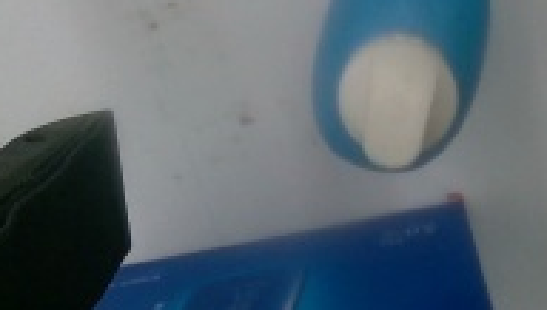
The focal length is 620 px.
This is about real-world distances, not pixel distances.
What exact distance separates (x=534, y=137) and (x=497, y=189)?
0.04 m

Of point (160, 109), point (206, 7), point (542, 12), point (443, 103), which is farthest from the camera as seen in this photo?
point (160, 109)

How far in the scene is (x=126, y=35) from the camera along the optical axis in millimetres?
368

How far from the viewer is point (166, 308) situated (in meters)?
0.35

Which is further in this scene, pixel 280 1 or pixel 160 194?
pixel 160 194

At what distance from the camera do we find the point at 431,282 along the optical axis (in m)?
0.30

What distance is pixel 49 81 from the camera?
387 mm

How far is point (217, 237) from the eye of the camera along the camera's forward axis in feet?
1.33

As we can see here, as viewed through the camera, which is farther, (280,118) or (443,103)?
(280,118)

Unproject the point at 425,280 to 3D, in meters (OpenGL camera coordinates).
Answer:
(0.076, -0.062, -0.305)

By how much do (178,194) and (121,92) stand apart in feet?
0.24

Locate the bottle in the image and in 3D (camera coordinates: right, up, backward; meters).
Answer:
(403, 38), at (0.036, 0.032, -0.165)

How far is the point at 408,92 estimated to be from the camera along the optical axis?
15.8 cm

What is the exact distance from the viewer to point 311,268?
13.66 inches

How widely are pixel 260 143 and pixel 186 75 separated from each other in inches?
2.34

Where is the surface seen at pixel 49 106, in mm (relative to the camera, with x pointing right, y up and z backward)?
(-133, 31, -393)

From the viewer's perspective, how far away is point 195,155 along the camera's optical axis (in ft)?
1.27

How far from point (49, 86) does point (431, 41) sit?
0.928 feet
